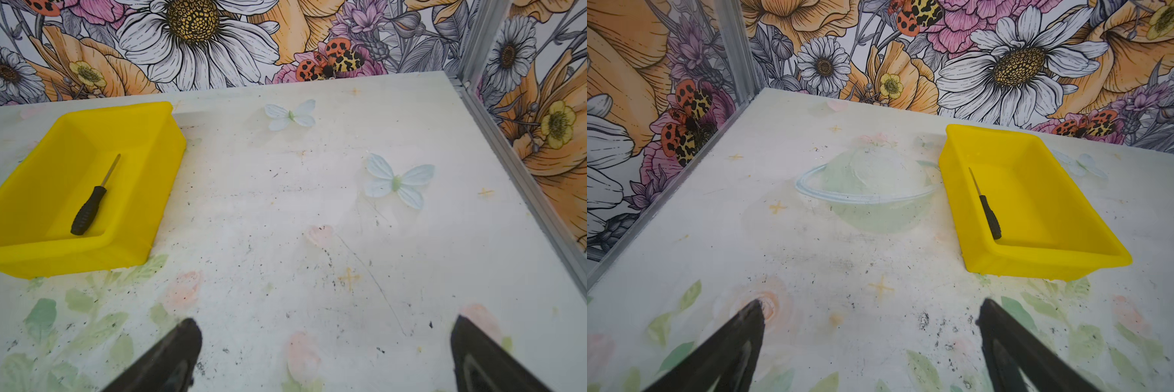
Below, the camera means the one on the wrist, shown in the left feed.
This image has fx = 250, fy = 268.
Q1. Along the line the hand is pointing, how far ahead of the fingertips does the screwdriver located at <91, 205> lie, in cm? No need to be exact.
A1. About 26 centimeters along the axis.

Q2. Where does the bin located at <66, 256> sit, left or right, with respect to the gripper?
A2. Should be left.

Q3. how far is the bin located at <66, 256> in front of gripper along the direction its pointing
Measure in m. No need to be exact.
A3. About 0.15 meters.

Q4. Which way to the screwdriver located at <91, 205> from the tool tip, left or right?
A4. My answer: left.

